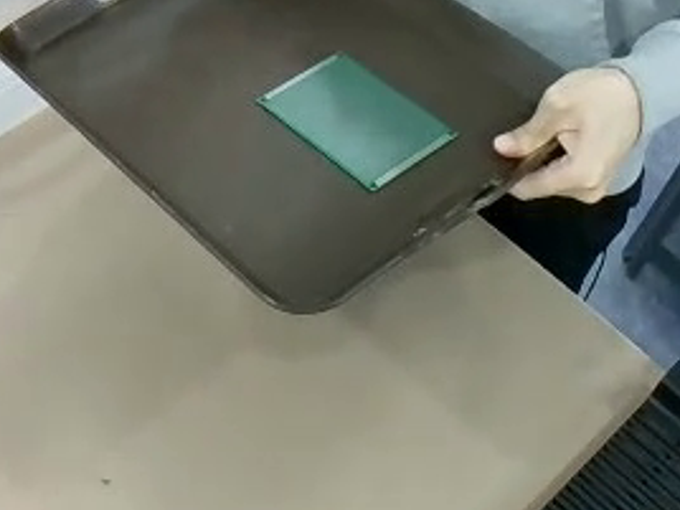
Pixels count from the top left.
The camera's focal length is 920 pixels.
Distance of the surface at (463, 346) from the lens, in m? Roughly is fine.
around 0.77 m
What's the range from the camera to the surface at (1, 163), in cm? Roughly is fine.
around 91 cm
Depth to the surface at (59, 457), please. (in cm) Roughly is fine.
around 72 cm
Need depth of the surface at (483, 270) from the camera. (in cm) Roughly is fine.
around 81 cm
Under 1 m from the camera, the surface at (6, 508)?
yes
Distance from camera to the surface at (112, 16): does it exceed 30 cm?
yes
